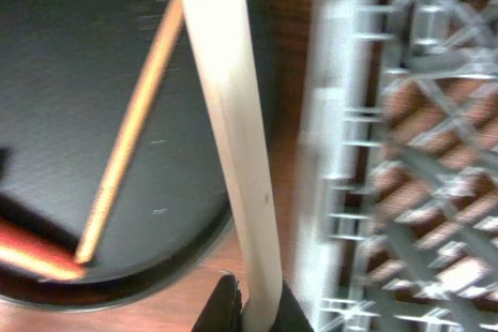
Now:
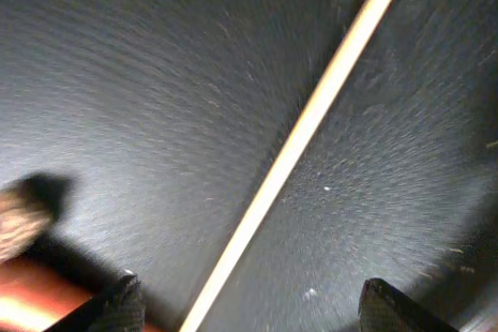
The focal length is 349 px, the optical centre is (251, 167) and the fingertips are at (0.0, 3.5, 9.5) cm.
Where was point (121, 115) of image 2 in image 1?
[37, 108]
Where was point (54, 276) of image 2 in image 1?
out of view
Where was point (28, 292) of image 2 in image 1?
out of view
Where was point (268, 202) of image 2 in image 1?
[125, 151]
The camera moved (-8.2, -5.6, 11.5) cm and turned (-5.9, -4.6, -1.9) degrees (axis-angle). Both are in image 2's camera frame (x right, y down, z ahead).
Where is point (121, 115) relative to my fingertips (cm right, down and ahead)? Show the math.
In image 1: (37, 108)
Lens distortion: small
Corrected for the turn = (37, 108) rotated by (5.9, 4.6, 1.9) degrees = (72, 67)
Shift in x = 72 - 121 = -49 px
Pixels from centre = 72 - 251 = -179 px
Depth = (focal length × move right - pixels from centre × move ahead) / shift = (349 × (-8.2) - (-179) × 11.5) / (-49) = (-2861.8 - (-2058.5)) / (-49) = -803.3 / (-49) = 16.4 cm
Right of the camera = (x - centre x) × depth / focal length = (121 - 251) × 16.4 / 349 = -6.1 cm
Down from the camera = (y - centre y) × depth / focal length = (115 - 167) × 16.4 / 349 = -2.4 cm
Offset = (right, down, depth) - fingertips = (-6.1, -2.4, 16.4) - (0.0, 3.5, 9.5) = (-6.1, -5.9, 6.9) cm
Would closing now pinch that exact spot? no
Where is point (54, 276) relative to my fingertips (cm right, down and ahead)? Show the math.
In image 1: out of view, so can't triangulate
Estimated depth ≈ 18.7 cm
Right of the camera ≈ -10.7 cm
Down from the camera ≈ 5.9 cm
Offset = (right, down, depth) - fingertips = (-10.7, 5.9, 18.7) - (0.0, 3.5, 9.5) = (-10.7, 2.4, 9.2) cm
Would closing now pinch that exact spot? no
